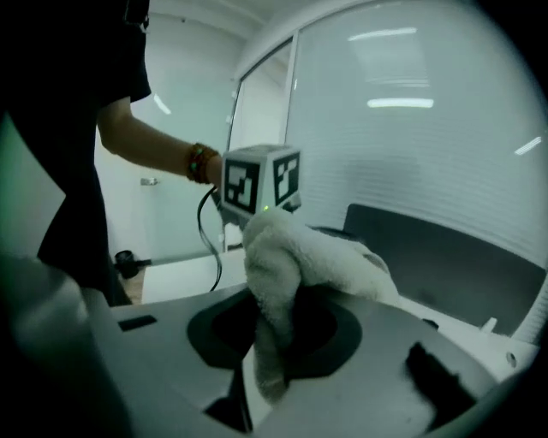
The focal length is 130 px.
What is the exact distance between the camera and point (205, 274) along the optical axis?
0.35 metres

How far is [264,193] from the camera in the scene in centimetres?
12.7

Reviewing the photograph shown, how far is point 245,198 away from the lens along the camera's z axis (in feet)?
0.46

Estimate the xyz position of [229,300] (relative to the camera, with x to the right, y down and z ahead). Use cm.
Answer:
(-2.7, 4.9, 6.7)

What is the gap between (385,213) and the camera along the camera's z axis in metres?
0.33

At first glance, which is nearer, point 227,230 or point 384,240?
point 384,240

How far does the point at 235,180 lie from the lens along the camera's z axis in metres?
0.14

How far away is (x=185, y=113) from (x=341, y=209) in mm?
1530

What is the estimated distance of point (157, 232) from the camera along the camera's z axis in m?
1.04

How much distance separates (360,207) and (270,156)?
1.287 ft

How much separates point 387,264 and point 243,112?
1.86m

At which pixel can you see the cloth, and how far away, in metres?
(287,266), 0.081 metres

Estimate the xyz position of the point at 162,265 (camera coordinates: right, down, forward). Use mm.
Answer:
(-374, 156, 332)

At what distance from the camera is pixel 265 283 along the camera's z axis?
8.1 cm

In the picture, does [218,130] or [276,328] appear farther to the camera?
[218,130]

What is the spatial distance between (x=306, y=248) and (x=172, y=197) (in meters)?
1.44

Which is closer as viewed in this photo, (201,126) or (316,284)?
(316,284)

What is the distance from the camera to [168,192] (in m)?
1.03
